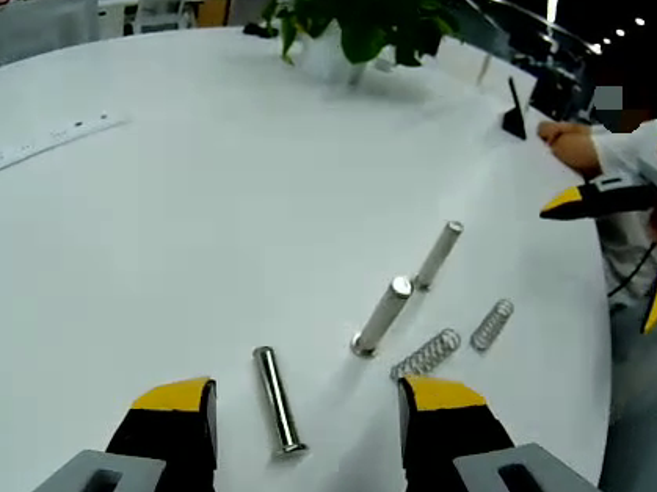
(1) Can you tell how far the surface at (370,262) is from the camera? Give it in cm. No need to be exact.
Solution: about 25 centimetres
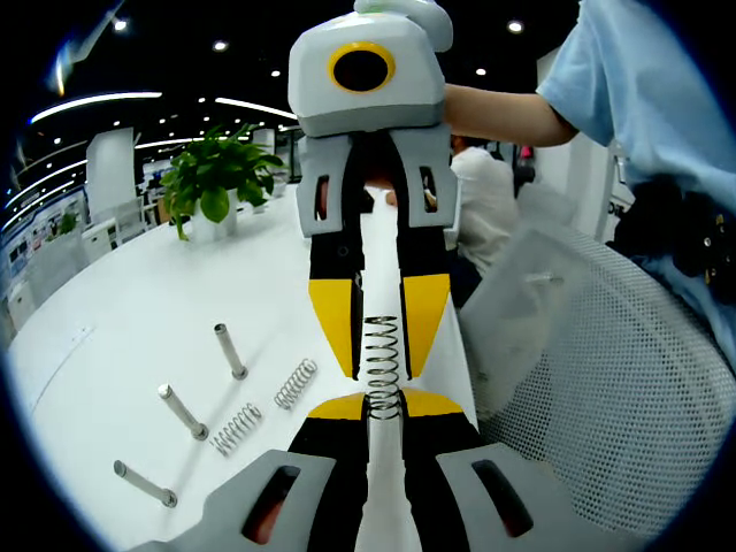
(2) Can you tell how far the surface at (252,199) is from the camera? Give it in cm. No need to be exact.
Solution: about 55 centimetres
